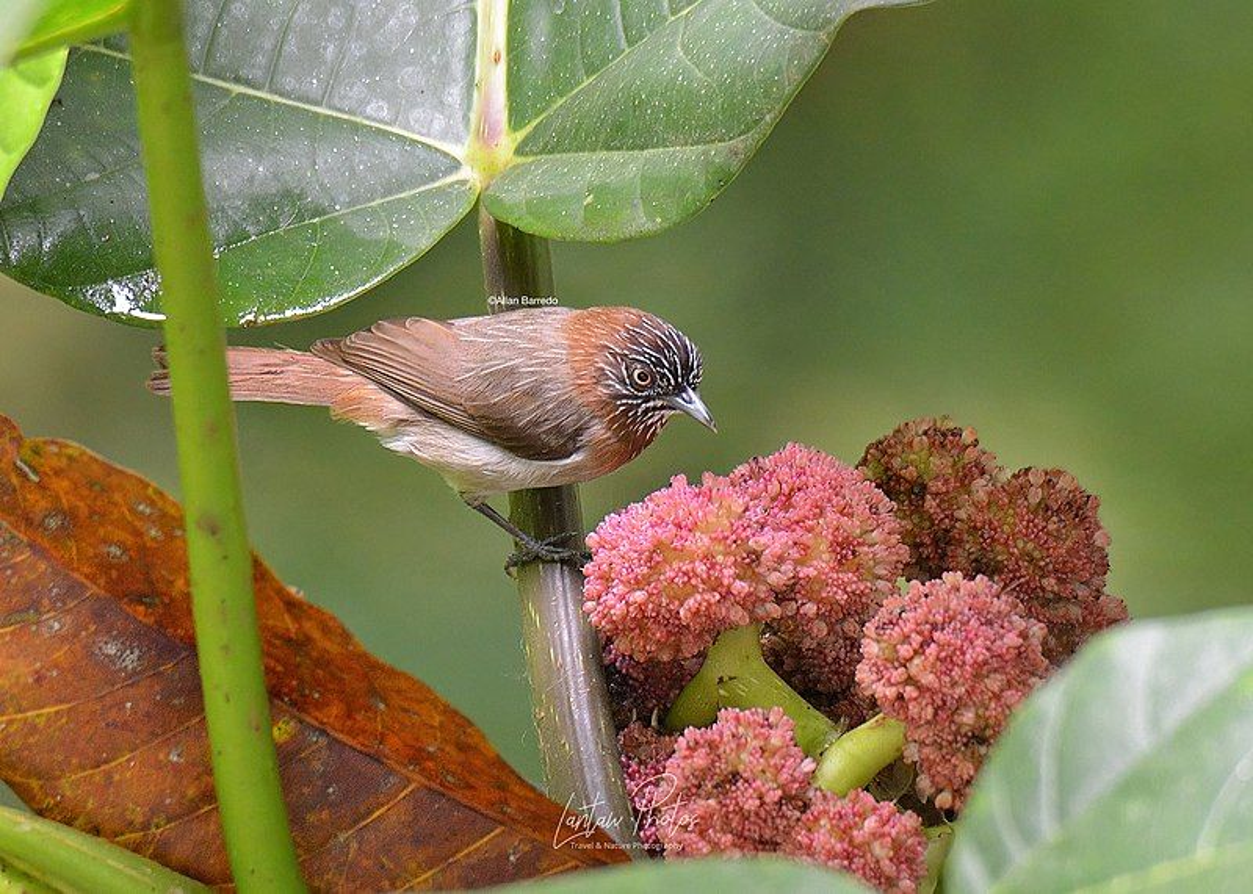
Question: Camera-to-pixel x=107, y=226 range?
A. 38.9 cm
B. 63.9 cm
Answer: B. 63.9 cm

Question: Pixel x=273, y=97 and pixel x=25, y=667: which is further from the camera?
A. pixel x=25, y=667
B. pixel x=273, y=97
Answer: B. pixel x=273, y=97

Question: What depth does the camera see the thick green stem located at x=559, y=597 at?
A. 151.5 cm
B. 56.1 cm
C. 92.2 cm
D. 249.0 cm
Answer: B. 56.1 cm

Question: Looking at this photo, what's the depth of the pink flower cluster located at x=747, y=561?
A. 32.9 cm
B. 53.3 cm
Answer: B. 53.3 cm

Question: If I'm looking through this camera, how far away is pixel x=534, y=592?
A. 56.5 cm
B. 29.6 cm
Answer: A. 56.5 cm

